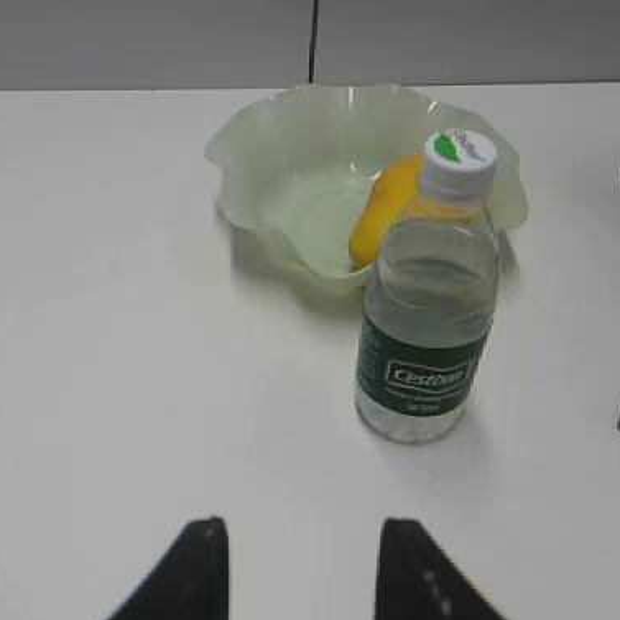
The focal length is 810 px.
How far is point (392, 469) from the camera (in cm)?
42.9
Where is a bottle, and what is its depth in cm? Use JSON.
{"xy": [434, 277], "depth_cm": 36.2}
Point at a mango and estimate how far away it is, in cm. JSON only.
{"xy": [393, 189], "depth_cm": 52.6}
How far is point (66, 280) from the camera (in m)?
0.52
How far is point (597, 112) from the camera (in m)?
0.70
